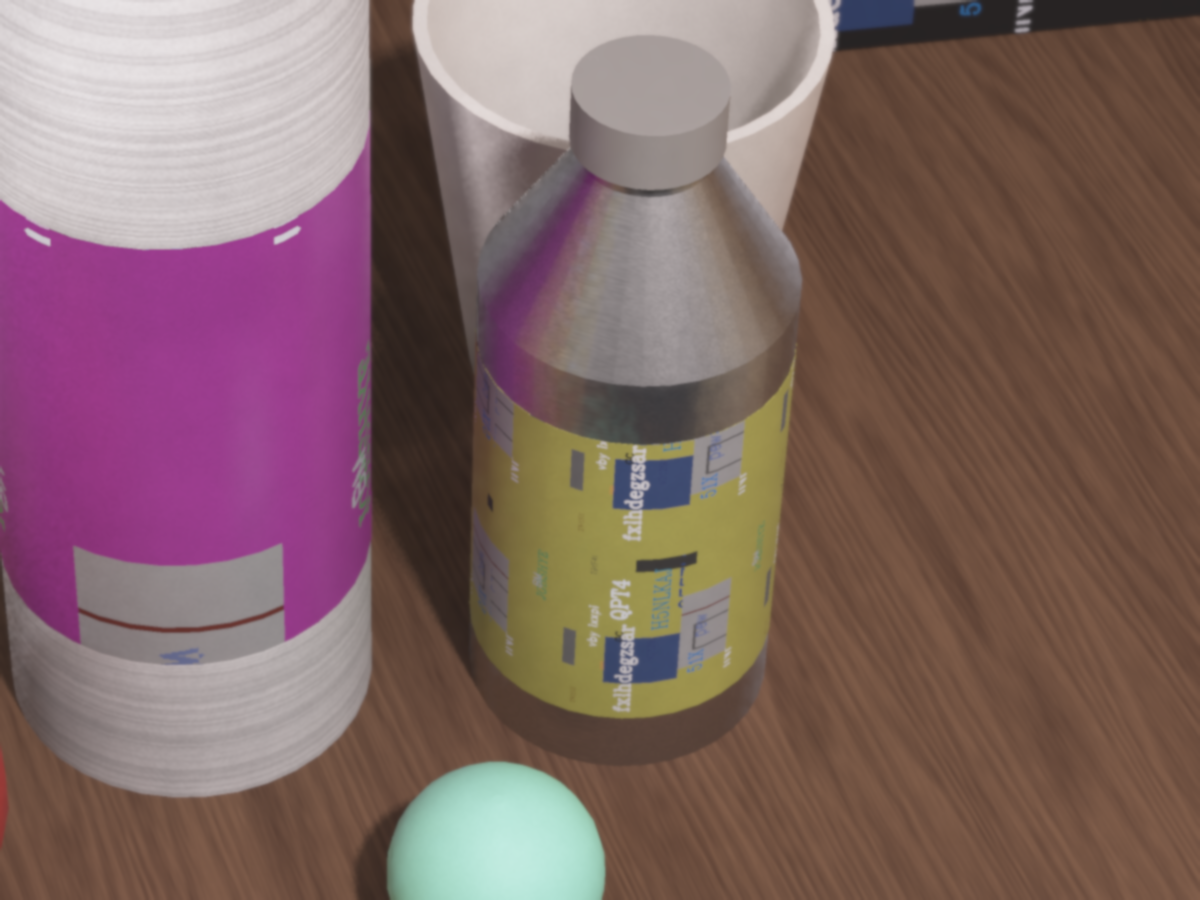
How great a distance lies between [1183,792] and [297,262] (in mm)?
229

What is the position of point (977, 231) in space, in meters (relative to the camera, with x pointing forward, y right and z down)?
(0.963, 0.091, -0.052)

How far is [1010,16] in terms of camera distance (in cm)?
101.3

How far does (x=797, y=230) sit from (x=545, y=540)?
0.188m

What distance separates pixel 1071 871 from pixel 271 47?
25.0 centimetres

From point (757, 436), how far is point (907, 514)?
116 millimetres

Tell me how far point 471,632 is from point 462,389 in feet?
0.286

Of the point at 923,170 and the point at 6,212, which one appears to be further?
the point at 923,170

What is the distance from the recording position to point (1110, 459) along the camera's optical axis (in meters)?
0.908

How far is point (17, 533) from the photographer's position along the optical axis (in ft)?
2.608

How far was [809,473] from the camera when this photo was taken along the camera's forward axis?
901 mm

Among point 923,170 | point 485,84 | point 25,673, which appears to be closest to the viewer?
point 25,673

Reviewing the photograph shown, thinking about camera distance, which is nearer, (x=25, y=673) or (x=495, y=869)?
(x=495, y=869)

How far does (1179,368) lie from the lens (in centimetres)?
93.1

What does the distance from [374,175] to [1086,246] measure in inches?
6.77

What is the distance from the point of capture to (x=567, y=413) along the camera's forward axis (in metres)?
0.770

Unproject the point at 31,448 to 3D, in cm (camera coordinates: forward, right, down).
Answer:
(77.0, -10.9, 0.0)

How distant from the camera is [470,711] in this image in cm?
84.6

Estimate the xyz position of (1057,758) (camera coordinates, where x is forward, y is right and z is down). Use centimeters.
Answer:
(84.3, 9.6, 6.5)

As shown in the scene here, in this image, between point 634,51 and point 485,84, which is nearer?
point 634,51

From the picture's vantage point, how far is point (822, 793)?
833mm

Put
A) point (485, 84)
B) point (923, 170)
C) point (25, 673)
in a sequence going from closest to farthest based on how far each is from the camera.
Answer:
point (25, 673)
point (485, 84)
point (923, 170)

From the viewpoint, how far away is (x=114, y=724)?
2.669 ft
